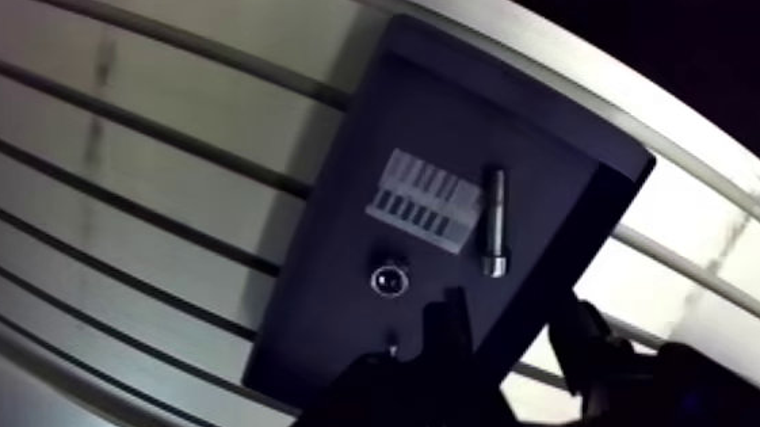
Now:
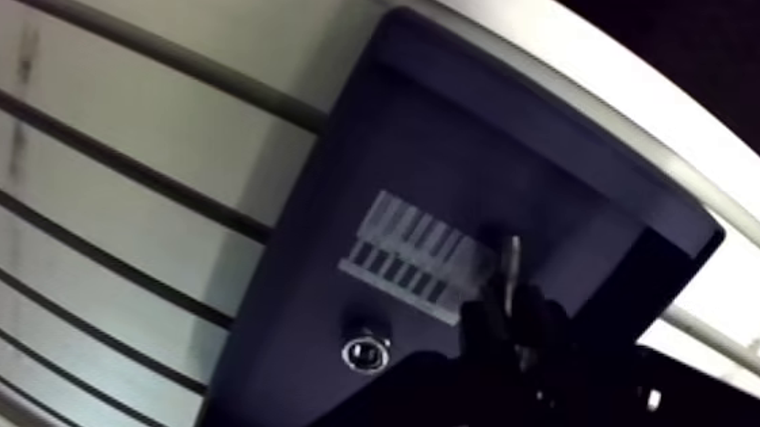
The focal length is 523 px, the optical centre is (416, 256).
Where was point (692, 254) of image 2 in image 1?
[633, 178]
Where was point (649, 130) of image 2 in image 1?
[593, 91]
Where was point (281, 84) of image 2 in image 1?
[316, 74]
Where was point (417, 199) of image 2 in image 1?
[425, 154]
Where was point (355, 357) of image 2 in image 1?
[381, 284]
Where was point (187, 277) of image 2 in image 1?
[242, 234]
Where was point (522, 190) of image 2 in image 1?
[499, 142]
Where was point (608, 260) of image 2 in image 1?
[573, 194]
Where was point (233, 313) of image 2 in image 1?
[281, 262]
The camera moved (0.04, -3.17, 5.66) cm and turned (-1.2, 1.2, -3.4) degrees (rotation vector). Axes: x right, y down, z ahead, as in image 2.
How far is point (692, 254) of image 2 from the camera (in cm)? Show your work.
In image 1: (633, 178)
Lens distortion: too large to triangulate
Estimated depth ≈ 15.3 cm
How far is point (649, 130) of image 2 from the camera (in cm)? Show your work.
In image 1: (593, 91)
Lens distortion: too large to triangulate
Estimated depth ≈ 16.3 cm
